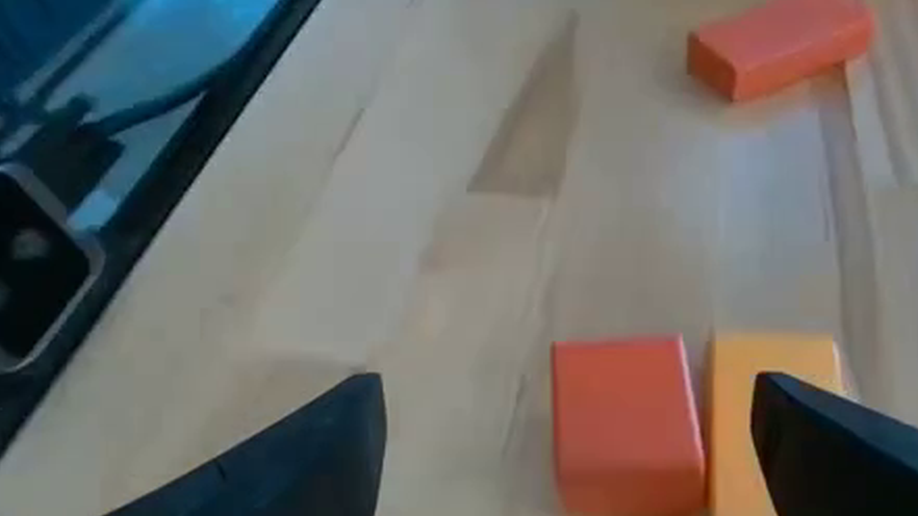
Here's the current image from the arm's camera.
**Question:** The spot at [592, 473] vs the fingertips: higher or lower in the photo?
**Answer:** In the photo, the spot at [592, 473] appears lower than the fingertips.

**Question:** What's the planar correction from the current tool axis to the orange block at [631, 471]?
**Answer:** It's 1.3 cm right and 2.5 cm down in the gripper's frame.

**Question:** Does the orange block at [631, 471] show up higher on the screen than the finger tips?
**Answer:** No.

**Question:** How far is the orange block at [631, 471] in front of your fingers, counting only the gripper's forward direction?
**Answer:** About 1.5 cm along the axis.

